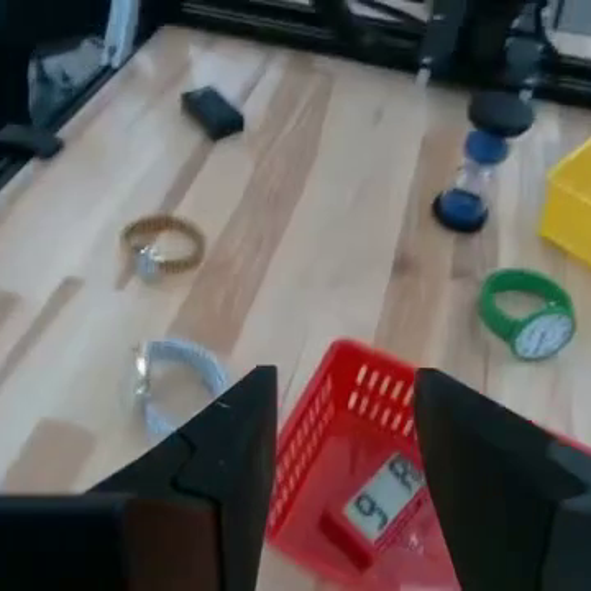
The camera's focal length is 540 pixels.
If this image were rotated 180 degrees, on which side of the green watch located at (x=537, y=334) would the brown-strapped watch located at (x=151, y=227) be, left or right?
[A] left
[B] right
[B] right
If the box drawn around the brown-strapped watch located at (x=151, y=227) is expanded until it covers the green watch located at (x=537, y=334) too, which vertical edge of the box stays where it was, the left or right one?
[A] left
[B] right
[A] left
